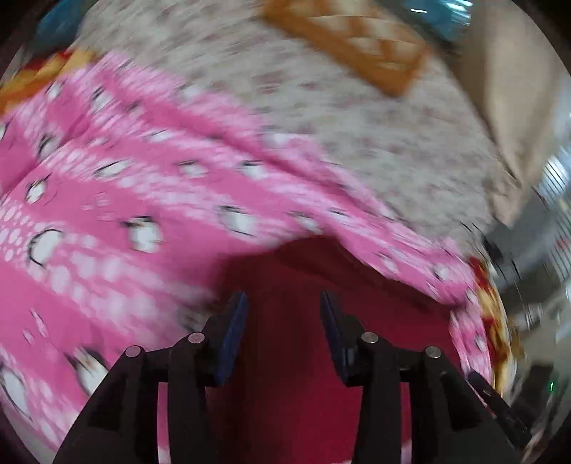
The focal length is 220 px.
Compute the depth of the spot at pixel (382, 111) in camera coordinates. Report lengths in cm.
42.5 cm
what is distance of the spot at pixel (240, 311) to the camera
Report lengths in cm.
10.5 cm
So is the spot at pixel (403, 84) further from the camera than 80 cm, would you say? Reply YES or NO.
NO
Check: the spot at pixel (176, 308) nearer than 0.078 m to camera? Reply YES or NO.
NO
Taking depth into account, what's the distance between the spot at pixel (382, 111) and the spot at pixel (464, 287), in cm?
50.7 cm
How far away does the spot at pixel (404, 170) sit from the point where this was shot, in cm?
48.5 cm
